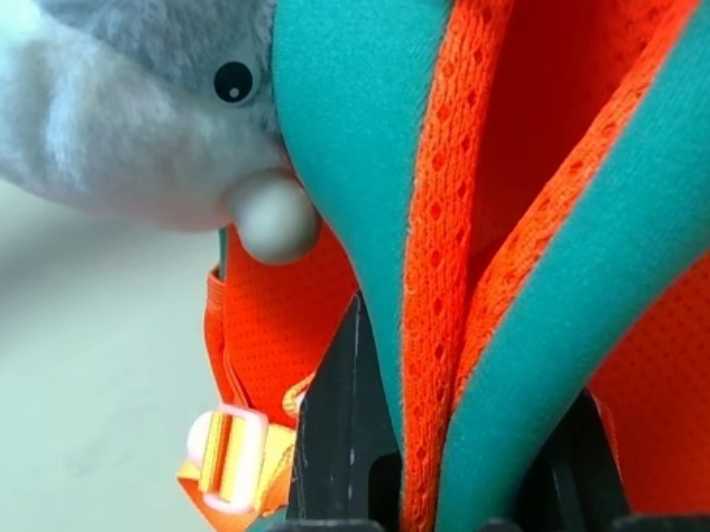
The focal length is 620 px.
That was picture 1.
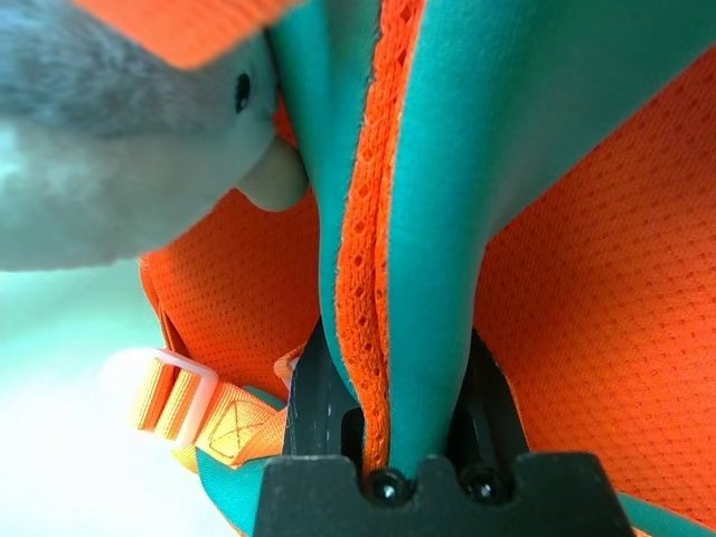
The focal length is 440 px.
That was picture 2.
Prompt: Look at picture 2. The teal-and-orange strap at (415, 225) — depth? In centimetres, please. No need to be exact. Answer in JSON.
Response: {"answer_cm": 6}

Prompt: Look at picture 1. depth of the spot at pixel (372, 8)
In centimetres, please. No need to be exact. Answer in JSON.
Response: {"answer_cm": 7}

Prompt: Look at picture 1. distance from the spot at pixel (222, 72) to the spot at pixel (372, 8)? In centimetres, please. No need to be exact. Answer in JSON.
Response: {"answer_cm": 4}

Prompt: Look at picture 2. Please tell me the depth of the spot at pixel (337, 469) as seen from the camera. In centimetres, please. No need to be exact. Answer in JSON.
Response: {"answer_cm": 7}

